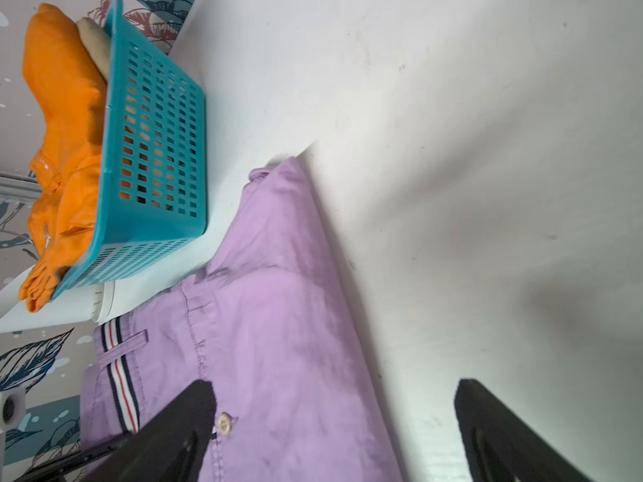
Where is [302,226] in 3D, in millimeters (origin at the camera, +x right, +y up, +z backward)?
(-13, 9, -186)

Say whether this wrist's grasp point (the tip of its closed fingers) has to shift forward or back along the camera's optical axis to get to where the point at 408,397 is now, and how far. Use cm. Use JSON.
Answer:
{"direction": "forward", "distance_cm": 5.0}

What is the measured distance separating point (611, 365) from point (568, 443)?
0.033m

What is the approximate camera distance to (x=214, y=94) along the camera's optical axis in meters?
0.353

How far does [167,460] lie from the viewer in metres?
0.078

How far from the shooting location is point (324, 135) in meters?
0.212

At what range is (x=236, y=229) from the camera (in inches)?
9.04

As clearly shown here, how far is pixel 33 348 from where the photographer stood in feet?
1.945

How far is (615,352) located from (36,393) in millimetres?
879

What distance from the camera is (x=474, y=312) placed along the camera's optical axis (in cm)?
12.9

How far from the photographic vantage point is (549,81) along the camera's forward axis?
0.393 feet

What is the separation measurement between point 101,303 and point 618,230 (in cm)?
73.5

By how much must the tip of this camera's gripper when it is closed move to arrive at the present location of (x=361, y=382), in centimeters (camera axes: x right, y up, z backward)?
(1.8, -2.3, -5.4)

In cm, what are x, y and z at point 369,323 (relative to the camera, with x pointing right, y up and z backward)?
(3.0, -4.7, -16.6)

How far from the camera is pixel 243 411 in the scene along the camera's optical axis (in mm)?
201

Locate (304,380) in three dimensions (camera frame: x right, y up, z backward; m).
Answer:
(-0.010, -0.078, -0.163)

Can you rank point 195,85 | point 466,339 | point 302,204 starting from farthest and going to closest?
point 195,85 > point 302,204 > point 466,339

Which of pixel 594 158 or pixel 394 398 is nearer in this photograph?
pixel 594 158

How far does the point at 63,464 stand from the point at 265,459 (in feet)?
0.605

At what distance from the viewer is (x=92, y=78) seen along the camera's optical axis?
26.1cm

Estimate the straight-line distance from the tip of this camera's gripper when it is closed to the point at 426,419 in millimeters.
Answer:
75

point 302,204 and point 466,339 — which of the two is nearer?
point 466,339

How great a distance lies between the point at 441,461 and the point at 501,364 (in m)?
0.055

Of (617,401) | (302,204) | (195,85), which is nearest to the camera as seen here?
(617,401)

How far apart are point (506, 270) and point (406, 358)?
2.65 inches

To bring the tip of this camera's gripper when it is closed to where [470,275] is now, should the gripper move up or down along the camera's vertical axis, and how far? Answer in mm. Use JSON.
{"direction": "up", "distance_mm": 34}

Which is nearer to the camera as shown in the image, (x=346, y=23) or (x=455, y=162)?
(x=455, y=162)
